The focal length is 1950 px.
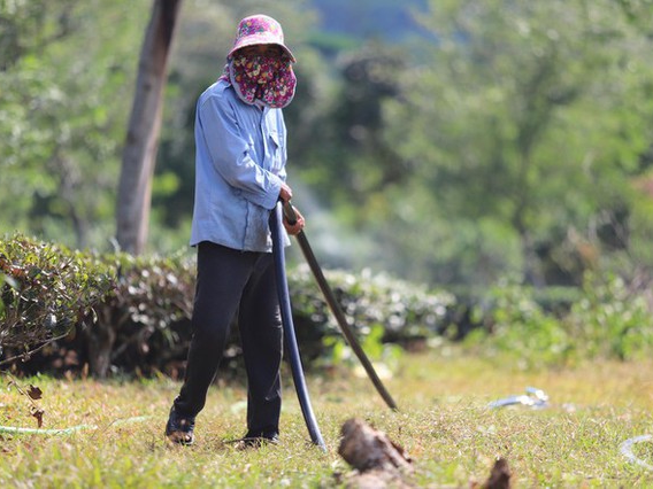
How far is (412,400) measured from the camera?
43.9 feet

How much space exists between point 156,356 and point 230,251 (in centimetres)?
632

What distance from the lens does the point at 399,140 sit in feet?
190

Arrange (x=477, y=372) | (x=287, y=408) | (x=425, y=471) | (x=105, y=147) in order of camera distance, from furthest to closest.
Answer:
(x=105, y=147) > (x=477, y=372) > (x=287, y=408) > (x=425, y=471)

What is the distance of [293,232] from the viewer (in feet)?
30.2

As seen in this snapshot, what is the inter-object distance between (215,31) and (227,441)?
44.1 metres

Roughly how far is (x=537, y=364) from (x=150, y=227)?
37.5m

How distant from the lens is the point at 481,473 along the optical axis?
701cm

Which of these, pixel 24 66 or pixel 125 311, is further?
pixel 24 66

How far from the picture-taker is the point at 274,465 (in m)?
7.29

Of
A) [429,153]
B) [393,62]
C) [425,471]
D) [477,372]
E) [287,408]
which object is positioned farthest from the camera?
[393,62]

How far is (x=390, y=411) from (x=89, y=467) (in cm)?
432

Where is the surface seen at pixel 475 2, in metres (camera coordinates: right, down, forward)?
(3.62, -5.88, 47.45)

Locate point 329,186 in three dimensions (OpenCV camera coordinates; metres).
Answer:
(0.11, -2.13, 71.56)

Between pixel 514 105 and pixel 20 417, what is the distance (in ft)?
120

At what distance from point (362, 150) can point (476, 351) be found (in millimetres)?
46084

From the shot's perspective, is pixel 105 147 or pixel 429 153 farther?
pixel 429 153

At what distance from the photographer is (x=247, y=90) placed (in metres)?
8.61

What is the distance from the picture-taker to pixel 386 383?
17.2 metres

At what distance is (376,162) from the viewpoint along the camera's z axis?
228 feet

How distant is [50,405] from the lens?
9883mm

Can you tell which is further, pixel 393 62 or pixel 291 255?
pixel 393 62

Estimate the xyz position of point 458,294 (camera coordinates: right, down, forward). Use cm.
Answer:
(220, 83, 3258)
